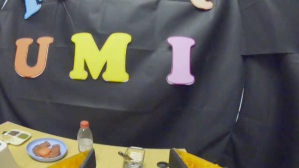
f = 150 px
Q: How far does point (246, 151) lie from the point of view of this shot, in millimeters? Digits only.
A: 647
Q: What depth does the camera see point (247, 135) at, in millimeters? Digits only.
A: 681
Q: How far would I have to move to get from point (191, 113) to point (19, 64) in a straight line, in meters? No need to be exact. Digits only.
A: 1.21
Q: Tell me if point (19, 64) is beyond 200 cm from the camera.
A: No.
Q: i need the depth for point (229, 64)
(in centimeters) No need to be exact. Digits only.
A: 82
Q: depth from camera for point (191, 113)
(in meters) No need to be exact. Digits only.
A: 0.87
